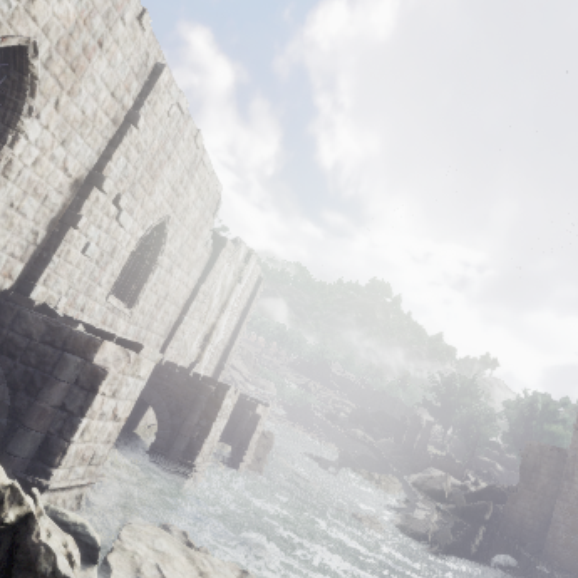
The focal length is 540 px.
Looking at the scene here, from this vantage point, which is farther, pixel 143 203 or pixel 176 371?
pixel 176 371

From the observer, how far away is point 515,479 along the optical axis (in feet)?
232

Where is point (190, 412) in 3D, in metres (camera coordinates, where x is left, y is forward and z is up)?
(3.42, 21.19, -4.57)

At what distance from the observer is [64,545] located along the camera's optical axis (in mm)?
7806

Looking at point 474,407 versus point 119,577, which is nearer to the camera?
point 119,577

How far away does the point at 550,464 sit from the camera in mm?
34841

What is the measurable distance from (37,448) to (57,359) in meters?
1.72

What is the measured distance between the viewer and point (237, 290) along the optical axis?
28.3 metres

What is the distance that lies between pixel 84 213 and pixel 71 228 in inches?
19.3

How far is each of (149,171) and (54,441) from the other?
25.6 ft

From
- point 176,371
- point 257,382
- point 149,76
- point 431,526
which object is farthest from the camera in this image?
point 257,382

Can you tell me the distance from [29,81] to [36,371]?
5.65 meters

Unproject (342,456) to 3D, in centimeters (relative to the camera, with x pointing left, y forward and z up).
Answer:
(-658, 6141, -1891)

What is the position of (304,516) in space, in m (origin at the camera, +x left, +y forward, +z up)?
(-0.98, 26.48, -10.90)

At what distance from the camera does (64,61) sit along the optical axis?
11.3m

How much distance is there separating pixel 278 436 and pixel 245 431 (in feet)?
57.3

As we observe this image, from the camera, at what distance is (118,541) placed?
1147cm

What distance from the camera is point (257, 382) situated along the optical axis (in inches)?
3231

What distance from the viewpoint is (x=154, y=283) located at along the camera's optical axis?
19634mm

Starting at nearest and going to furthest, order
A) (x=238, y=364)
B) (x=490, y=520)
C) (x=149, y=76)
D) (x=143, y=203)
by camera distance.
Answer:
1. (x=149, y=76)
2. (x=143, y=203)
3. (x=490, y=520)
4. (x=238, y=364)

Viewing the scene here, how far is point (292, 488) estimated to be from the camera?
30.5 meters

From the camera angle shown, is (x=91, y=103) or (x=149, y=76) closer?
(x=91, y=103)

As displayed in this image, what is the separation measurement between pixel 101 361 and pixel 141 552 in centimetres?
385
